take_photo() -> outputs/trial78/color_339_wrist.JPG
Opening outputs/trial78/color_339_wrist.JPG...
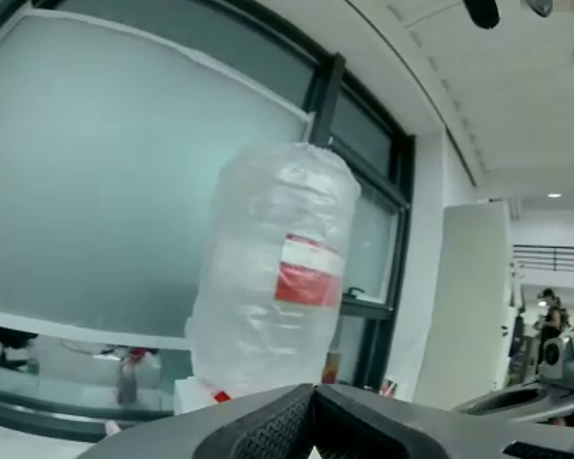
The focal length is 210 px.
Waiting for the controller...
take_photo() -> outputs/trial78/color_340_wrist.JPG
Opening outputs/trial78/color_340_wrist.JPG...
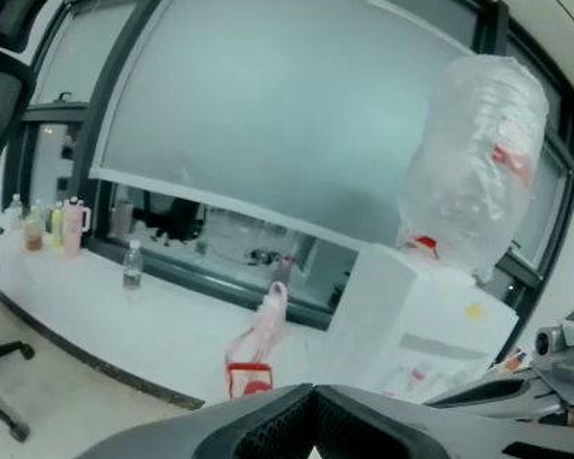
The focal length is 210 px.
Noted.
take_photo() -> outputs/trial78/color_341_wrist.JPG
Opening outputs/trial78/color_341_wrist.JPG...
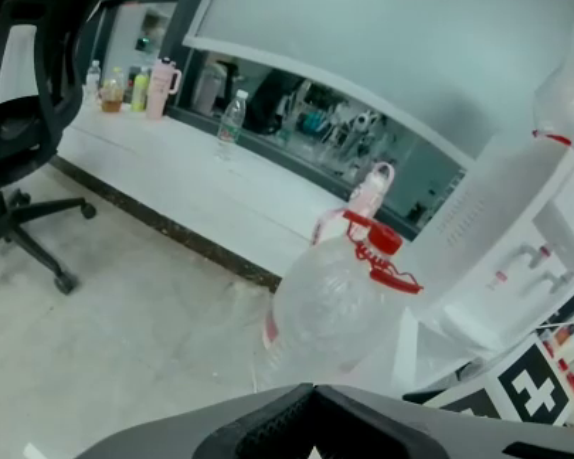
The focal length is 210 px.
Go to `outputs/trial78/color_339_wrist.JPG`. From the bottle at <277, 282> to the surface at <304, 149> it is 21 cm.
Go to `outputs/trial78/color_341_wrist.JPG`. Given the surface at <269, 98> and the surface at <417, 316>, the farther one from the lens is the surface at <269, 98>.
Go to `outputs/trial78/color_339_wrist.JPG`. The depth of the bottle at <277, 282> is 29 cm.
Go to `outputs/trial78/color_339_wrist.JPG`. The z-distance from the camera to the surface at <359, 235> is 126 cm.
